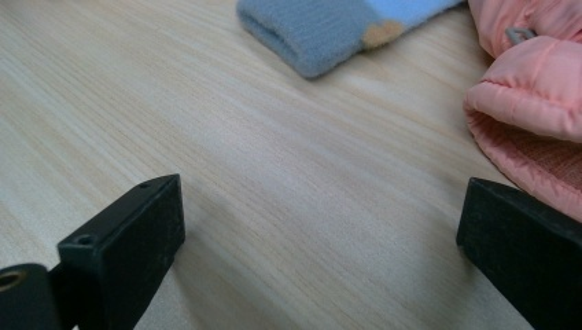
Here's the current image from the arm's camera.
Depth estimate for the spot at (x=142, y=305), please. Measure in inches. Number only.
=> 2.6
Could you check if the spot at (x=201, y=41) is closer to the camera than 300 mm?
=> yep
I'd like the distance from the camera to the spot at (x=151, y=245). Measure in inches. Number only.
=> 2.7
